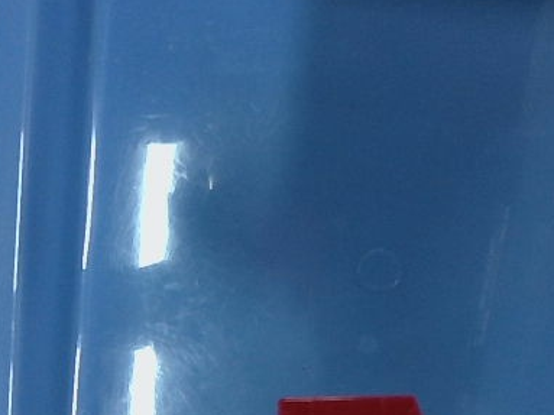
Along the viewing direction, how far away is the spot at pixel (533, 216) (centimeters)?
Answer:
Roughly 24.7 centimeters.
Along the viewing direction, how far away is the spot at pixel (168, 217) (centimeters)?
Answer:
Roughly 24.0 centimeters.
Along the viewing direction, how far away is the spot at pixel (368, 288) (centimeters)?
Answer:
Roughly 24.8 centimeters.
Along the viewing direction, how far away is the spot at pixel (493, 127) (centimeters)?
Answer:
Roughly 24.1 centimeters.
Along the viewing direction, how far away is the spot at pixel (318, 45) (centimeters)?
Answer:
Roughly 23.3 centimeters.
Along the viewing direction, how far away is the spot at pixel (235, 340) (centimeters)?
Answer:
Roughly 24.9 centimeters.
